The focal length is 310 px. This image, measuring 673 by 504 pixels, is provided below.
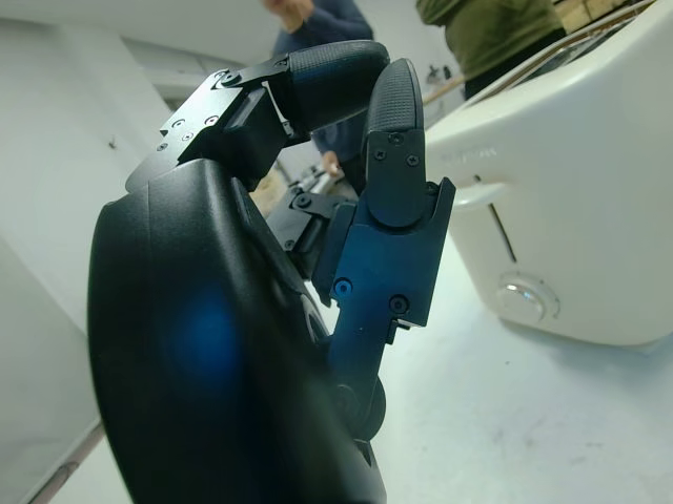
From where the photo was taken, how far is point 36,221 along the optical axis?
1.506 m

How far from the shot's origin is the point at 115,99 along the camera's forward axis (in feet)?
7.267

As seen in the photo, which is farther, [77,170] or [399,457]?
[77,170]

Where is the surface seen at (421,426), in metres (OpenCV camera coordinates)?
(0.068, 0.134, 0.228)

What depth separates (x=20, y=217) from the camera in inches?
57.24

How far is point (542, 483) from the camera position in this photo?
0.162 m

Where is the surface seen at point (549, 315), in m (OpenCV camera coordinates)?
(0.145, 0.047, 0.204)

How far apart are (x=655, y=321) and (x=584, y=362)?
4.9cm

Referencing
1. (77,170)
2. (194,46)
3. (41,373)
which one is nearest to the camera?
(41,373)

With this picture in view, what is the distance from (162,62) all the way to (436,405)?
3.564 metres

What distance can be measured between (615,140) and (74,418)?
1823 mm

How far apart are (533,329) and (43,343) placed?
1773 mm

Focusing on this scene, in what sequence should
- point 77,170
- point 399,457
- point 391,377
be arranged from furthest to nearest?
point 77,170 > point 391,377 > point 399,457

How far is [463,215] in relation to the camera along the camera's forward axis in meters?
0.214

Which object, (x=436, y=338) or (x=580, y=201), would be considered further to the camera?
(x=436, y=338)

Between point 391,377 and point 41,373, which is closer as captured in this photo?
point 391,377

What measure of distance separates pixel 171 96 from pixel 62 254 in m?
1.928

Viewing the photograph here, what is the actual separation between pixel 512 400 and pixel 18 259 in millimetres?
1900

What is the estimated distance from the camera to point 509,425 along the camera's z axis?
19.6 centimetres

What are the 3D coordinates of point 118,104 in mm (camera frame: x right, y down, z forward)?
(-1497, -995, 2215)

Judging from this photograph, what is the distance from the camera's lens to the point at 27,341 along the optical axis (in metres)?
1.267

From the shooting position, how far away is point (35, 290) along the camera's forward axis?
4.482ft

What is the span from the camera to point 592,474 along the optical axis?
0.500ft
